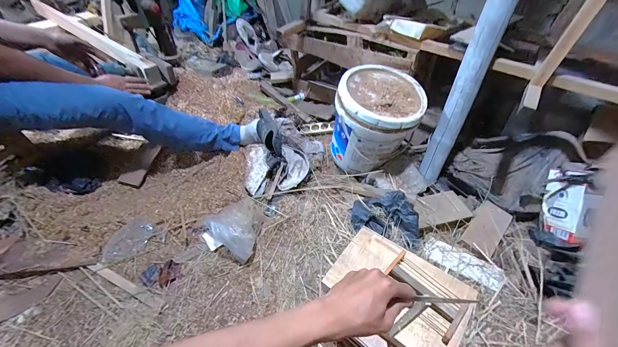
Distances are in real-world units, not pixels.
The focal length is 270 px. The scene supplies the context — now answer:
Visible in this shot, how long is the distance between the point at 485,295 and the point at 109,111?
125.8 centimetres

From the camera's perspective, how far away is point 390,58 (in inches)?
38.02

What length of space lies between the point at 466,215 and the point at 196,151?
101.0cm

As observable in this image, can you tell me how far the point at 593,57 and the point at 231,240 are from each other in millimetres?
1504

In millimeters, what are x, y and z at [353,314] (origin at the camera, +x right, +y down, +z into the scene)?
(50, 162, 309)

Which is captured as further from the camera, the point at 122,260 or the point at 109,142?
the point at 109,142

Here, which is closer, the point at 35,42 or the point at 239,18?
the point at 35,42

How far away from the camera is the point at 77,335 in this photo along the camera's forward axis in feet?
2.188

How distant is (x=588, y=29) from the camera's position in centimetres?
103.3

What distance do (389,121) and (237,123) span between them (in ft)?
2.297

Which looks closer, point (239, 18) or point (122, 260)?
point (122, 260)

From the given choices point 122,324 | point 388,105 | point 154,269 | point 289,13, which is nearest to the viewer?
point 122,324

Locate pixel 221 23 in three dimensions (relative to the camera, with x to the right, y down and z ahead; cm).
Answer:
(-57.3, -98.1, 176.0)

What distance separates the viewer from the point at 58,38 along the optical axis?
2.996 ft

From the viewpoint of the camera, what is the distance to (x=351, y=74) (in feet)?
3.066

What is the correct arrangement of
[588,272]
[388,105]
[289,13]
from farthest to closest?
[289,13] > [388,105] > [588,272]

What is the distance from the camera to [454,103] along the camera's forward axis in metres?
0.875

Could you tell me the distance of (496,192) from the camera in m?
0.970

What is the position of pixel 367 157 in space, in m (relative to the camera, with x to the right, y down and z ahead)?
(0.212, -0.058, 0.982)

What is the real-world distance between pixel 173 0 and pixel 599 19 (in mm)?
2488

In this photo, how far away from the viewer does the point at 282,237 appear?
0.877 metres

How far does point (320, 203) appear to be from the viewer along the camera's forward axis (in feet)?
3.158

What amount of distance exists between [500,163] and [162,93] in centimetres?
136.4
